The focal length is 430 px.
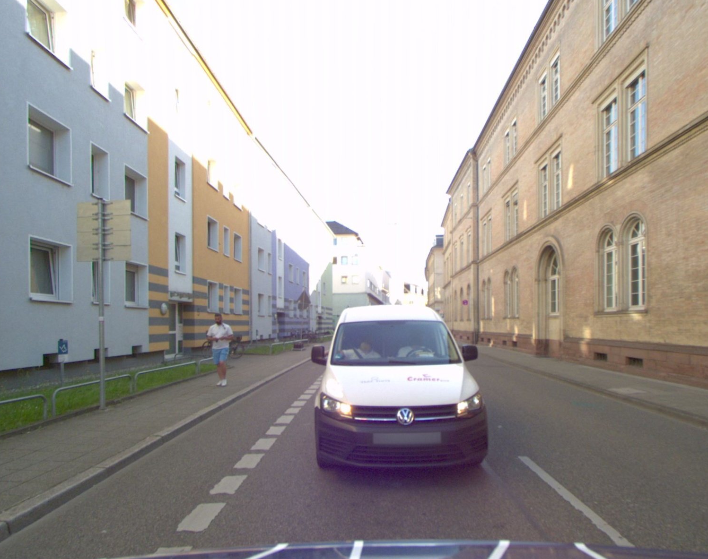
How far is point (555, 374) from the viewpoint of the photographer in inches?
519

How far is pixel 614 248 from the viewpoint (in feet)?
44.1

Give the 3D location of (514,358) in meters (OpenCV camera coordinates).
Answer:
(7.08, 3.52, 18.55)

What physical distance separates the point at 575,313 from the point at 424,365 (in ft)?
42.2

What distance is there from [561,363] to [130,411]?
14.5m

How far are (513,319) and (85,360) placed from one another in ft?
63.6

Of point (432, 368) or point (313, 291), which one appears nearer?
point (432, 368)

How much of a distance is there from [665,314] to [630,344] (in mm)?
1747

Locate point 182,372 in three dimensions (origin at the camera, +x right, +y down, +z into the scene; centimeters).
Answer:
(-488, 270, 1214)

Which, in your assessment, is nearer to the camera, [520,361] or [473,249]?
[520,361]

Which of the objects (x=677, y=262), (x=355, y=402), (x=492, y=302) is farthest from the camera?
(x=492, y=302)

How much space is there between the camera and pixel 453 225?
40854 millimetres

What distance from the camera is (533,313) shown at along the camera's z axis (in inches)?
780

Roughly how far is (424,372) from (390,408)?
0.99m

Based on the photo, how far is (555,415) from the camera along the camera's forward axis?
24.8ft

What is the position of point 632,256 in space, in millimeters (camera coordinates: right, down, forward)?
(8083, -606, 12531)

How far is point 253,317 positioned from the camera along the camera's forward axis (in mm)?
24570

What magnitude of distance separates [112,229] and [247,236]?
17.0m

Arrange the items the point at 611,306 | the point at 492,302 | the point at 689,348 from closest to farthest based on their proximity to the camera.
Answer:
the point at 689,348 → the point at 611,306 → the point at 492,302

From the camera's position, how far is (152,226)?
555 inches

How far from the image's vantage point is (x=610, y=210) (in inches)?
528

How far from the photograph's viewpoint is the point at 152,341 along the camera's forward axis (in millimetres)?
13730

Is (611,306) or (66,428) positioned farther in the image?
(611,306)
